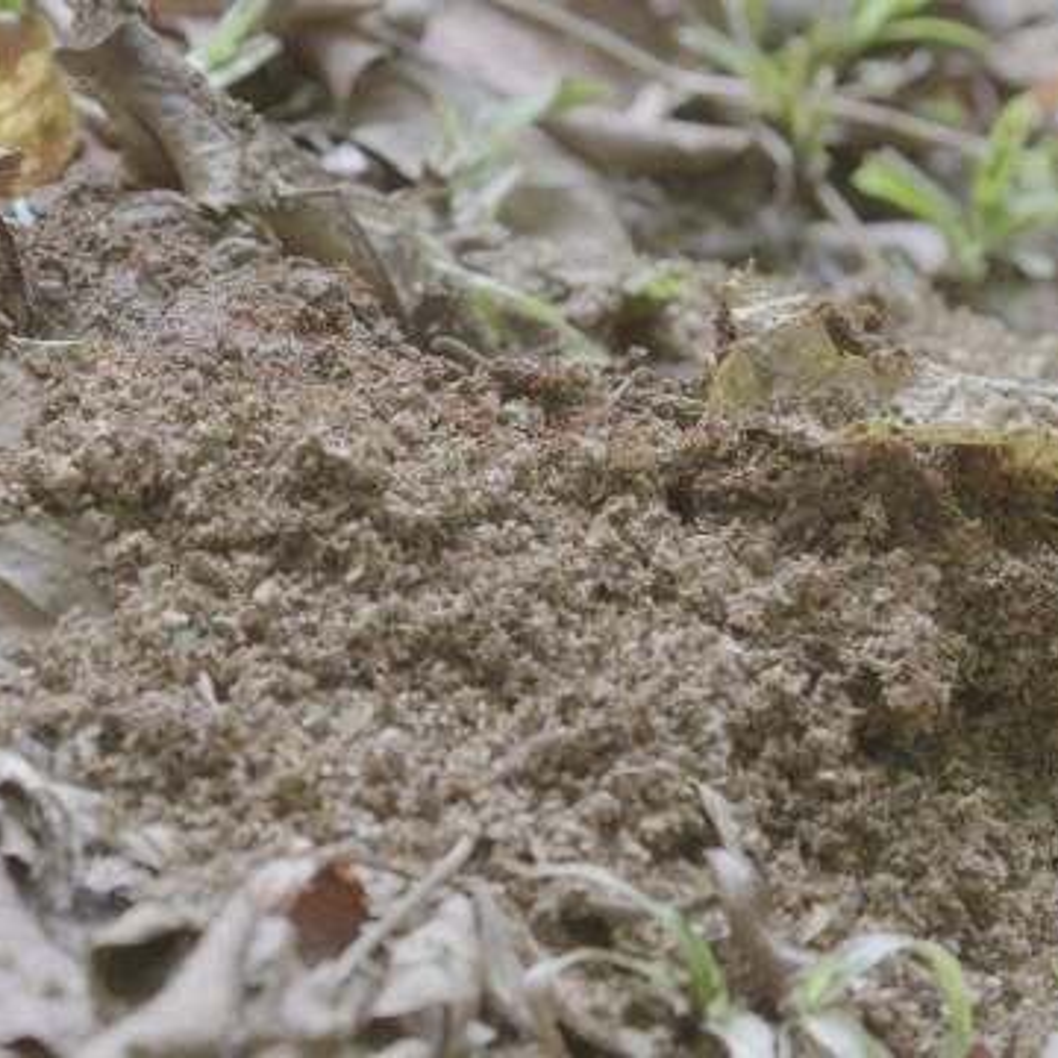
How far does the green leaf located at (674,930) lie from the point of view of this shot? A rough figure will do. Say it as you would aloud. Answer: Thirty-two centimetres.
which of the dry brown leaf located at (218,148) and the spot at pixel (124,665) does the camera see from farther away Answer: The dry brown leaf located at (218,148).
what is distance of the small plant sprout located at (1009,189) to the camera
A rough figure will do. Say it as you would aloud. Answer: Fifty-six centimetres.
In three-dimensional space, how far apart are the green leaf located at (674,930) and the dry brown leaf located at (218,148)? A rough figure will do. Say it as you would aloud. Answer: Sixteen centimetres.
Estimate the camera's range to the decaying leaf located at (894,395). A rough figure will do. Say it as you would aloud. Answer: Thirty-eight centimetres.
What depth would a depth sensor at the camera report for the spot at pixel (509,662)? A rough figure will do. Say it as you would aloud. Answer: Thirty-five centimetres.
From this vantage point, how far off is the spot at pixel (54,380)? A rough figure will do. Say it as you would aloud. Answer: Thirty-seven centimetres.
